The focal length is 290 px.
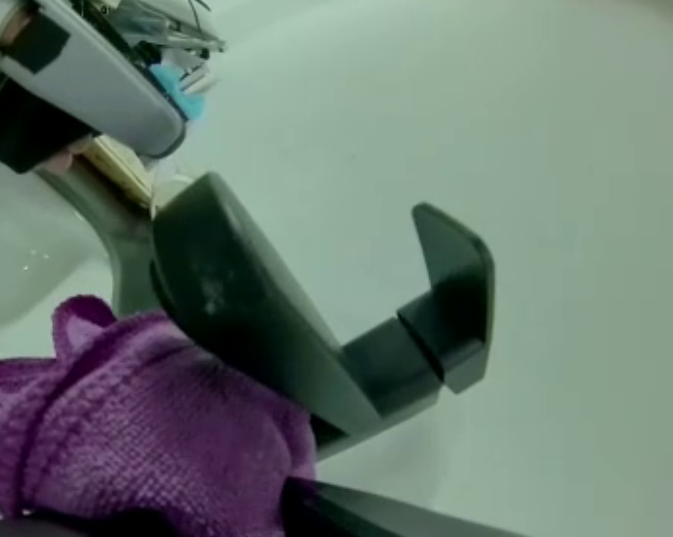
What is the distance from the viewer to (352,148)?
38.7 centimetres

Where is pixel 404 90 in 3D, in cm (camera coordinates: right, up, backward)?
(11.5, 27.9, -45.4)

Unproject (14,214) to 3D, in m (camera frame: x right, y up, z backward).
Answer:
(-0.260, 0.063, -0.155)

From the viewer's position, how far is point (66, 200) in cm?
19.8

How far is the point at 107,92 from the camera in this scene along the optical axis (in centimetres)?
8.2

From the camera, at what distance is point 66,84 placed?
0.231 feet

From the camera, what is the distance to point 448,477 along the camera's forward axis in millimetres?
148

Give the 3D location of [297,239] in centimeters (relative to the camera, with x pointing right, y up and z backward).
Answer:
(-4.0, 3.1, -31.0)

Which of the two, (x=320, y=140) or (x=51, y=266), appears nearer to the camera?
(x=51, y=266)

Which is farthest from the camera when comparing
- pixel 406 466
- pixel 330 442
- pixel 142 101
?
pixel 406 466

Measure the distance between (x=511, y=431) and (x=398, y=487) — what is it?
7.6cm

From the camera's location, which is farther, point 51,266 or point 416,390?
point 51,266

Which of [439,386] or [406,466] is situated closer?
[439,386]

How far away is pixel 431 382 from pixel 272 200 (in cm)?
30.6

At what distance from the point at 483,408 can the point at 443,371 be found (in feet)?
0.262

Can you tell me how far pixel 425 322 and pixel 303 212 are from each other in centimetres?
23.4

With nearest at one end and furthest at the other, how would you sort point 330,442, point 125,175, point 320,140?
point 330,442 < point 125,175 < point 320,140

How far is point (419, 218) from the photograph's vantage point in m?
0.117

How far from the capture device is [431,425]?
0.169 metres

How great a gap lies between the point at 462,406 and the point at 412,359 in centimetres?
8.1

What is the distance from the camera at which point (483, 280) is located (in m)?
0.097

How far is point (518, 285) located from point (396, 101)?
342mm

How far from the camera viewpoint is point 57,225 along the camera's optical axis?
0.617ft
